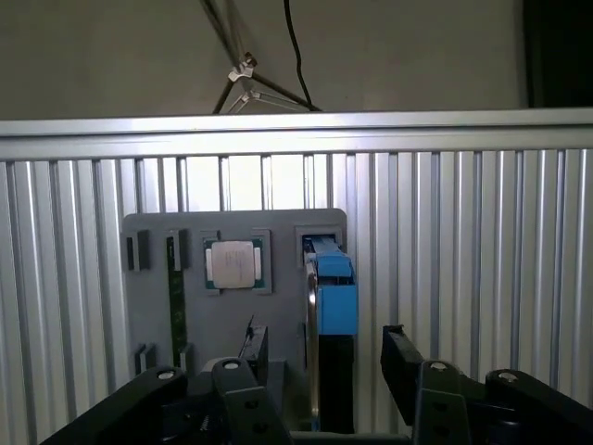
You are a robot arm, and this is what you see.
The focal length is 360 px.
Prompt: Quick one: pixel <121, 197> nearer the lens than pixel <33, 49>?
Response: Yes.

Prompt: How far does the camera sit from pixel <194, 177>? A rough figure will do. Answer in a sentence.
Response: The camera depth at pixel <194, 177> is 34 cm.

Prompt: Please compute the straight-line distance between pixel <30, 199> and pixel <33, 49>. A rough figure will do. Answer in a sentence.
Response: distance from pixel <30, 199> to pixel <33, 49> is roughly 109 cm

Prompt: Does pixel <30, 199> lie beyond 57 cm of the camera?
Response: No.

